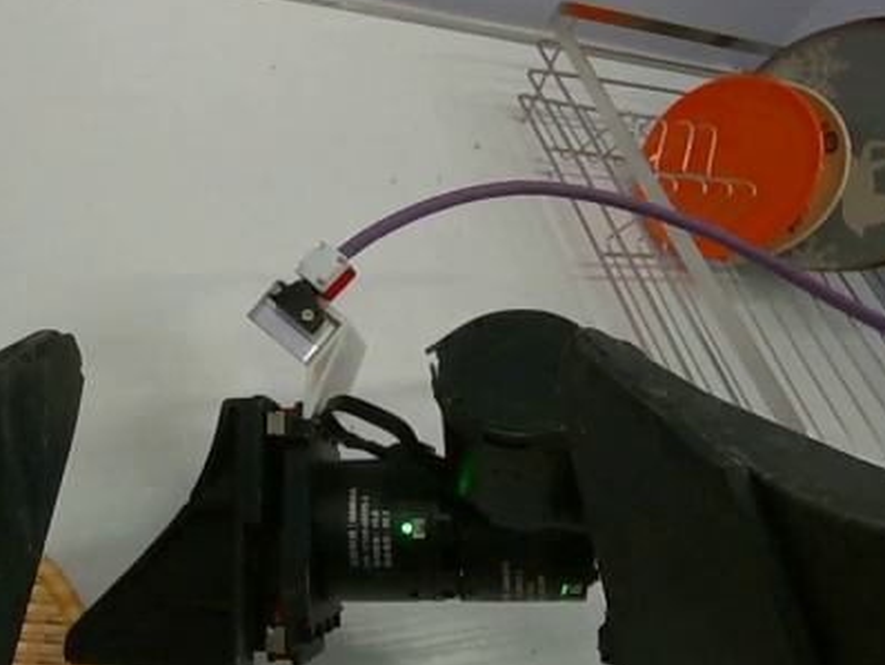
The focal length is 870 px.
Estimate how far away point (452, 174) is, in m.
0.673
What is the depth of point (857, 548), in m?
0.064
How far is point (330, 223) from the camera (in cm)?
58.8
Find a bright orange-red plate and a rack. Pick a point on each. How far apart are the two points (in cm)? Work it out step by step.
Bright orange-red plate: at (734, 150), depth ≈ 68.6 cm
Rack: at (843, 394), depth ≈ 69.6 cm
Gap in the image plane ≈ 21.7 cm
Depth gap = 69.6 − 68.6 = 1.0 cm
Total distance = √(gap in the image plane² + depth gap²) = √(21.7² + 1.0²) = 21.7 cm
